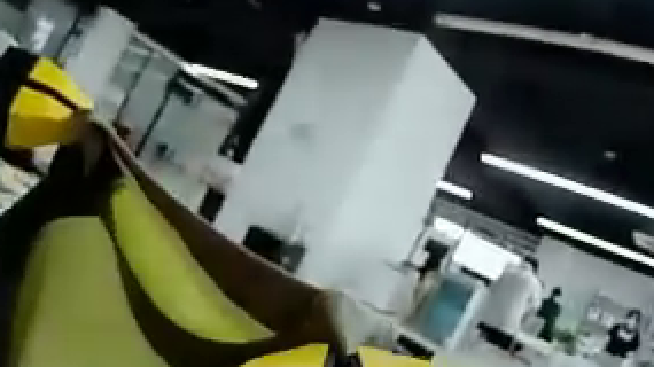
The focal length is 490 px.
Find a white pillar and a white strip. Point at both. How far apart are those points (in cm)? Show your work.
White pillar: at (343, 168), depth: about 322.6 cm
White strip: at (634, 255), depth: about 528.7 cm
Offset in the image plane: about 390.6 cm
Depth offset = 528.7 - 322.6 = 206.1 cm
Distance = sqrt(offset in the image plane^2 + depth offset^2) = sqrt(390.6^2 + 206.1^2) = 441.6 cm
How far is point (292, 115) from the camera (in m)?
3.658
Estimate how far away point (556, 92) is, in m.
3.390
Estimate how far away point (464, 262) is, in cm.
520.7
